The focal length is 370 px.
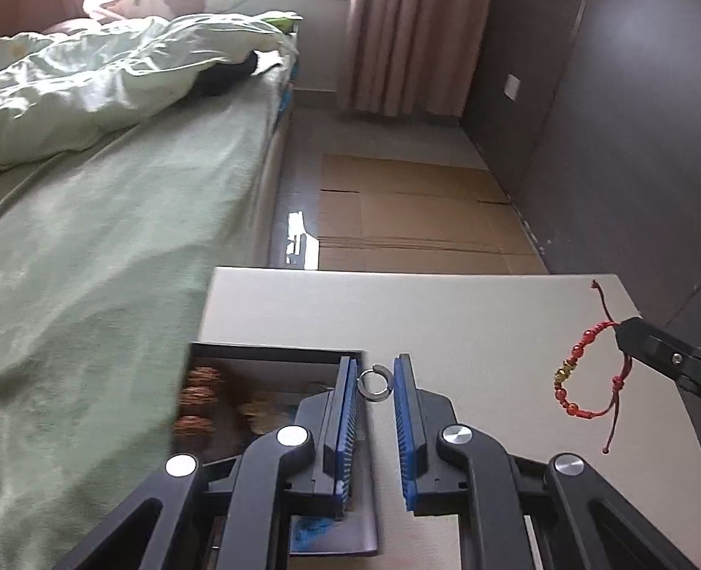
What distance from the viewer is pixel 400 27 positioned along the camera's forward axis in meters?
1.206

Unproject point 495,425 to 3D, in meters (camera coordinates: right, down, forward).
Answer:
(0.104, 0.104, 0.240)

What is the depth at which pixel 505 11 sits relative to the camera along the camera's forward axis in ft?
3.537

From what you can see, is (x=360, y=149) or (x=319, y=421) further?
(x=360, y=149)

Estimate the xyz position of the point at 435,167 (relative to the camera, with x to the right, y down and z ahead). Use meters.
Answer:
(0.325, -0.455, 1.348)

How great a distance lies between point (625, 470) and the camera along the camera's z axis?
206mm

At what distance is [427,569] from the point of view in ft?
0.556

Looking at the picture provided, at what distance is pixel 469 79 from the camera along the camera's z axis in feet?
4.640

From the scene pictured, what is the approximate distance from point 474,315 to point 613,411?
159 millimetres

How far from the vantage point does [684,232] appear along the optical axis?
1.628ft

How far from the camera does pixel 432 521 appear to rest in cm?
19.2

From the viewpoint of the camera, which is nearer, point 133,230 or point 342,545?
point 342,545

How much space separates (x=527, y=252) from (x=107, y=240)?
1096 millimetres

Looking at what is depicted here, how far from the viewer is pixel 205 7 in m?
1.174

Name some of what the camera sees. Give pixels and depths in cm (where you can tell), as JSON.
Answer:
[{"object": "little silver ring", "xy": [374, 383]}, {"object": "red bracelet", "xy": [585, 376]}, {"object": "bed", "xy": [76, 250], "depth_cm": 30.9}, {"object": "worktop", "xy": [495, 316], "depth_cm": 31.0}, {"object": "open black box", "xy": [268, 358], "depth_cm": 20.7}]

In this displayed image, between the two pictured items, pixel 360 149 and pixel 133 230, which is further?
pixel 360 149

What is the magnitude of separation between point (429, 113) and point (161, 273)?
5.366ft

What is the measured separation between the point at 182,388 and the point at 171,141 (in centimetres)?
43.9
